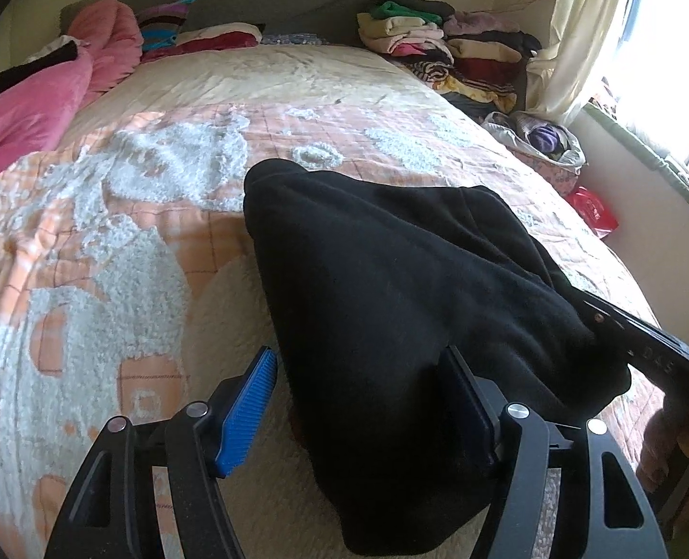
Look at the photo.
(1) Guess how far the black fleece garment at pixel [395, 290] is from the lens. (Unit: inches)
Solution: 5.3
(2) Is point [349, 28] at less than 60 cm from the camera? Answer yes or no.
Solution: No.
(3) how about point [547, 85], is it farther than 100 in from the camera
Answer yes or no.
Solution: No.
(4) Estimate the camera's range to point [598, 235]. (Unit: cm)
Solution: 101.8
